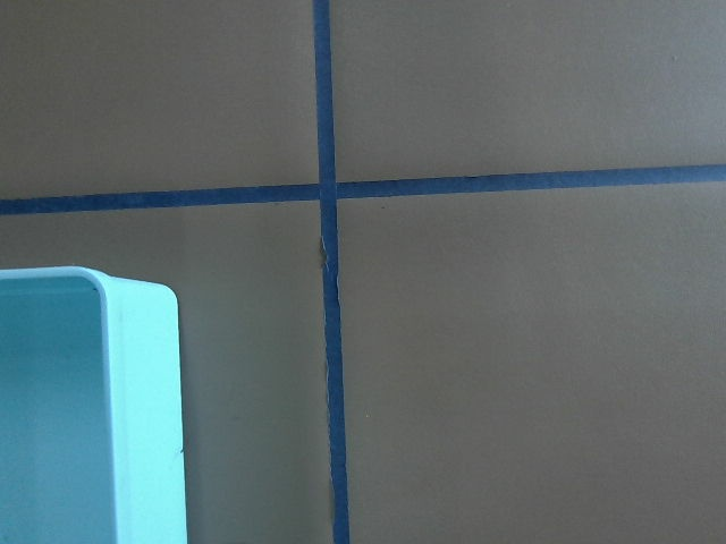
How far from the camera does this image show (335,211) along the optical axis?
328 mm

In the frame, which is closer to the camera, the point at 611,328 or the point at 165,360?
the point at 165,360

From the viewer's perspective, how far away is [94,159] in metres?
0.330

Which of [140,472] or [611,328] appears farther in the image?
[611,328]

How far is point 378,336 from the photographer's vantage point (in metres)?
0.326

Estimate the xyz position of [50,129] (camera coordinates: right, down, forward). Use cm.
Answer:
(-19.9, -8.9, 33.1)

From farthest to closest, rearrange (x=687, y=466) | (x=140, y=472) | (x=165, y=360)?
(x=687, y=466)
(x=165, y=360)
(x=140, y=472)

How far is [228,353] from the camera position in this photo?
12.90 inches

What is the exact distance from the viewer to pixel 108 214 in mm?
330

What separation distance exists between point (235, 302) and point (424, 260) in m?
0.121

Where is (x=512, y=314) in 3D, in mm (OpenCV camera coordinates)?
(91, 27, 325)

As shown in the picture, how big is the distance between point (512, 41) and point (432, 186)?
10.3 cm

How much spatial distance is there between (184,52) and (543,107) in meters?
0.228

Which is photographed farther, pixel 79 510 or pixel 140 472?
pixel 79 510

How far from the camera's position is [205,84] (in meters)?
0.330

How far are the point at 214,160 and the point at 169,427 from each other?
0.162 meters

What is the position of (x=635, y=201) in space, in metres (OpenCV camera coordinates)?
(0.168, -0.043, 0.324)

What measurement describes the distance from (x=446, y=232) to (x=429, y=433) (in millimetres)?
125

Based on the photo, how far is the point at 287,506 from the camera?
1.069 feet

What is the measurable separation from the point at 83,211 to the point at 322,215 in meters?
0.151

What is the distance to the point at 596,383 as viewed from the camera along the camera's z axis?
12.73 inches

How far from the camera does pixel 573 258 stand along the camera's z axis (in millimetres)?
325

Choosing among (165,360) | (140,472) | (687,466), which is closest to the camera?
(140,472)
